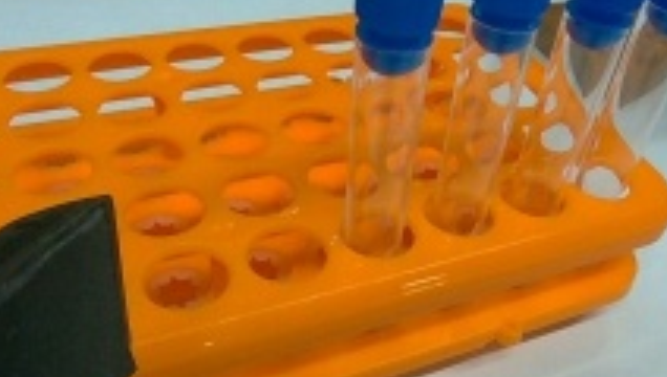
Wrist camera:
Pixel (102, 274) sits eight centimetres from the camera.
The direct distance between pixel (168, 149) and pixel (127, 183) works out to two centimetres.
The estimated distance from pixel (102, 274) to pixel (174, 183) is nine centimetres.
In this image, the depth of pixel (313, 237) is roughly sixteen centimetres.
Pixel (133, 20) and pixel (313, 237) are twenty-one centimetres apart.
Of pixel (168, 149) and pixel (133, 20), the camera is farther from pixel (133, 20).
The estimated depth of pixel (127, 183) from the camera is seventeen centimetres.
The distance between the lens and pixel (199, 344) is fourteen centimetres.
